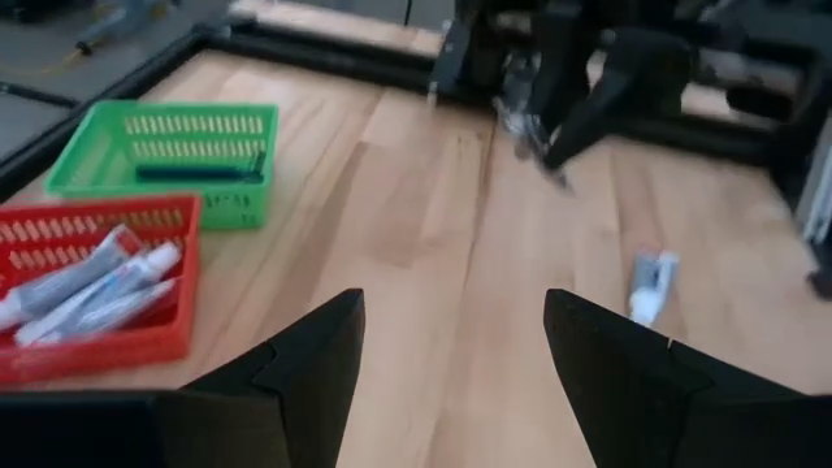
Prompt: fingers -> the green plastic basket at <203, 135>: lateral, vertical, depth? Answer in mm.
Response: left 212, then up 12, then forward 300

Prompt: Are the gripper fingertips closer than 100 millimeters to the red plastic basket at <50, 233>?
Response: no

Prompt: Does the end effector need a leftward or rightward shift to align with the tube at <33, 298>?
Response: left

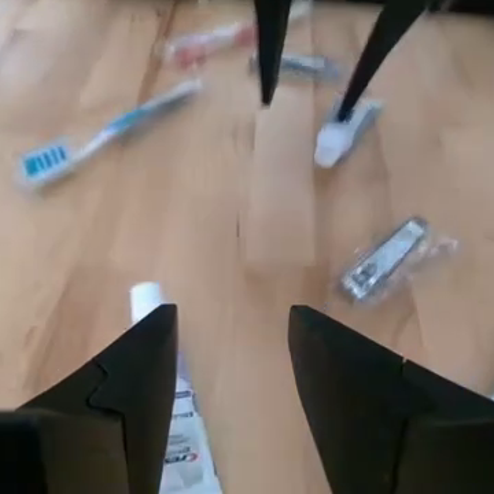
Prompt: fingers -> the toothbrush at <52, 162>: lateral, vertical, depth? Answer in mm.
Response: left 101, then up 12, then forward 184

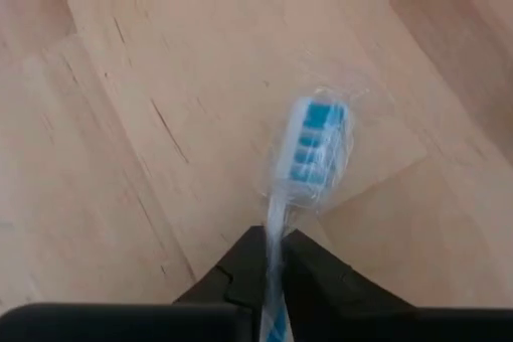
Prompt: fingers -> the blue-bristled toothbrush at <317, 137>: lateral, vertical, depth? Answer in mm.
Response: right 11, then up 34, then forward 3

